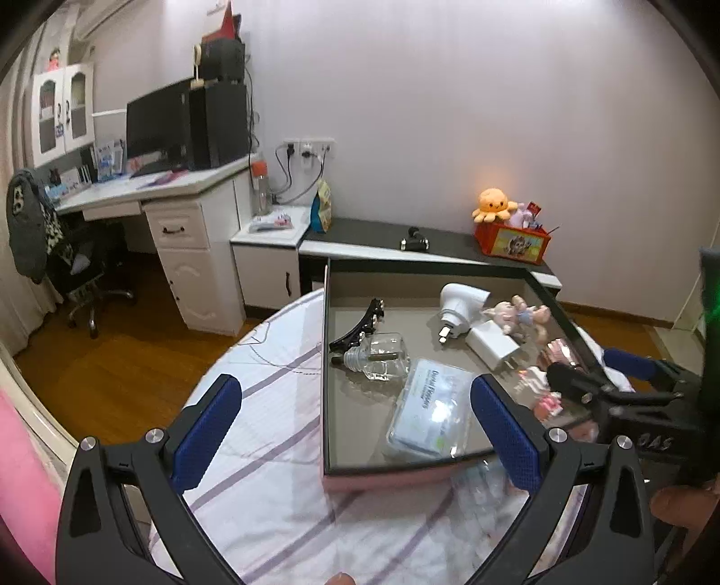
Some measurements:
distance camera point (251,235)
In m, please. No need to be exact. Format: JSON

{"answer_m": 1.10}

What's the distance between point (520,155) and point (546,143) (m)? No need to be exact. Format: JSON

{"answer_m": 0.17}

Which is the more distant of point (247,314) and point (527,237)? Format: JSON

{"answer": "point (247,314)"}

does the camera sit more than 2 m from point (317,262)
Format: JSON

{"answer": false}

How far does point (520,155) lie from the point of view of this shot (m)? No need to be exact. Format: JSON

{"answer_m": 1.03}

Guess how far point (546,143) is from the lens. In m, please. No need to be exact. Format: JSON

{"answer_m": 0.96}

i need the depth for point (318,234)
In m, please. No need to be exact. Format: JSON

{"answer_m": 1.19}

